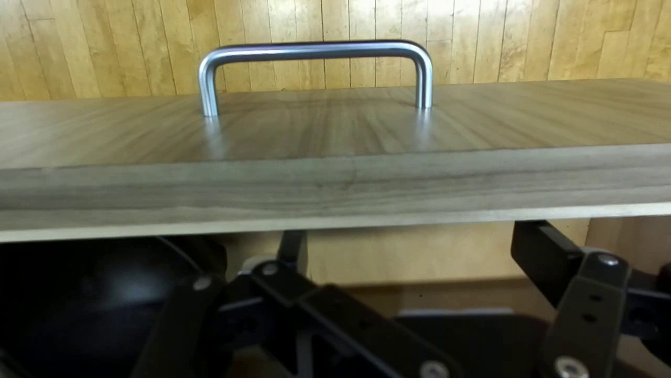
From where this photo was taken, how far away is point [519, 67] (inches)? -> around 35.0 in
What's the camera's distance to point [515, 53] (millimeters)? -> around 877 mm
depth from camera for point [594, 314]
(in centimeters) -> around 8.4 cm
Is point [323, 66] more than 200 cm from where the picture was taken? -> no
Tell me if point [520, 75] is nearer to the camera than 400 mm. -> no
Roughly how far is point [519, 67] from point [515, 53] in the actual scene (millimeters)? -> around 36 mm
